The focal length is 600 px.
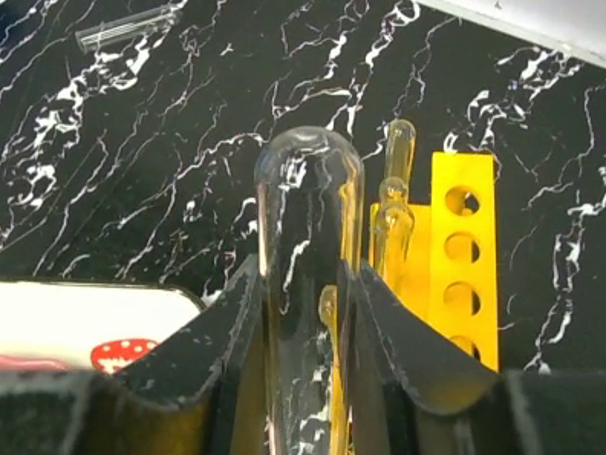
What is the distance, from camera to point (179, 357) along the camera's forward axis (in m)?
0.087

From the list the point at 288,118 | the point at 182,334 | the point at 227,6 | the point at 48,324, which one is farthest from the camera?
the point at 227,6

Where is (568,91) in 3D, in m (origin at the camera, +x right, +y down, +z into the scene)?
(0.230, -0.118, 0.506)

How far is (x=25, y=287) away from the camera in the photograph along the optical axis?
0.455 metres

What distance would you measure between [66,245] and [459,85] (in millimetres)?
357

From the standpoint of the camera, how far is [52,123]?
1.756ft

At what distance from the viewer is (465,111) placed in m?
0.506

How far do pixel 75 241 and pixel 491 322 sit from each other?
1.067 ft

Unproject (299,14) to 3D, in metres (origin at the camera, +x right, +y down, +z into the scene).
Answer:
(-0.004, -0.205, 0.567)

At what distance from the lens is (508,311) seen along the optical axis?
43.0 centimetres

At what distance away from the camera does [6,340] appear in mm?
447

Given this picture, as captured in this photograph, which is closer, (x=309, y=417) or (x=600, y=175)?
(x=309, y=417)

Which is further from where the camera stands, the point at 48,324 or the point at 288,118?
the point at 288,118

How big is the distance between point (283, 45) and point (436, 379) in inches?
20.22

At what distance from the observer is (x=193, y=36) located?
1.859 feet

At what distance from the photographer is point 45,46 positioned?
1.888ft

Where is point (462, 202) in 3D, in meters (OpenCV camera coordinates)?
(0.102, -0.016, 0.381)

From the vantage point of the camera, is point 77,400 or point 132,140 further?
point 132,140

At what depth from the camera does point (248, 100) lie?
529mm

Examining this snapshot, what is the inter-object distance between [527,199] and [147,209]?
30.3cm

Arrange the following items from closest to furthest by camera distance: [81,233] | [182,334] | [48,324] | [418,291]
1. [182,334]
2. [418,291]
3. [48,324]
4. [81,233]

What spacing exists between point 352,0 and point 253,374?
532 mm

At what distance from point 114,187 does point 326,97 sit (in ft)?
0.647
